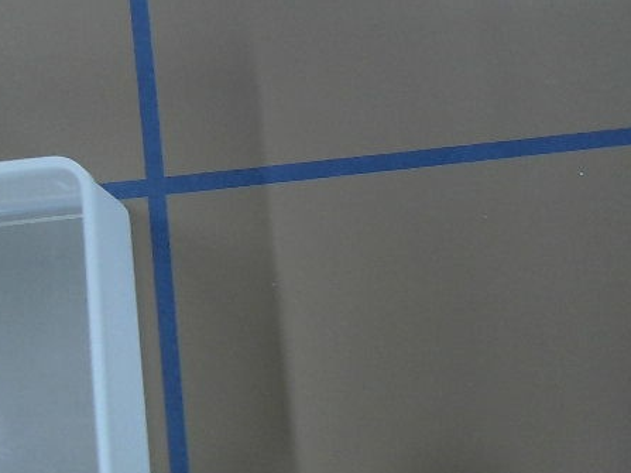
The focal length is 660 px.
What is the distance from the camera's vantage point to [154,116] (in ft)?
1.201

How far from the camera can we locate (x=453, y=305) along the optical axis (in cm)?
37.3

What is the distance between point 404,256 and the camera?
372 millimetres

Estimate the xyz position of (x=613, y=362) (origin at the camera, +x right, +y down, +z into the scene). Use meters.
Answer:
(0.170, 0.072, 0.378)

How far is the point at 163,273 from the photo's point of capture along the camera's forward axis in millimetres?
365

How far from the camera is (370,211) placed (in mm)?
372

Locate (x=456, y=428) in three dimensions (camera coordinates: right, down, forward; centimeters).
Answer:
(7.9, 10.7, 37.2)

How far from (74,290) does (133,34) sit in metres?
0.146

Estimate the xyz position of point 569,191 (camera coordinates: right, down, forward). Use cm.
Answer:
(14.7, -2.6, 37.9)

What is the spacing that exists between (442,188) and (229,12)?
0.158 meters

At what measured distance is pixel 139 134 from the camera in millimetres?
365

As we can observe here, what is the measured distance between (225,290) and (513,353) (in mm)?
166

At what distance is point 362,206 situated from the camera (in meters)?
0.372

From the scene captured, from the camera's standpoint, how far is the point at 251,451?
36.5 cm

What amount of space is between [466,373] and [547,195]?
0.367 ft

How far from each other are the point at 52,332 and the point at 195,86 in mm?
156

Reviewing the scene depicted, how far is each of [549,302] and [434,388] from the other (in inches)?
3.25

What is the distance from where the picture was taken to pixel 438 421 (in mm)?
371
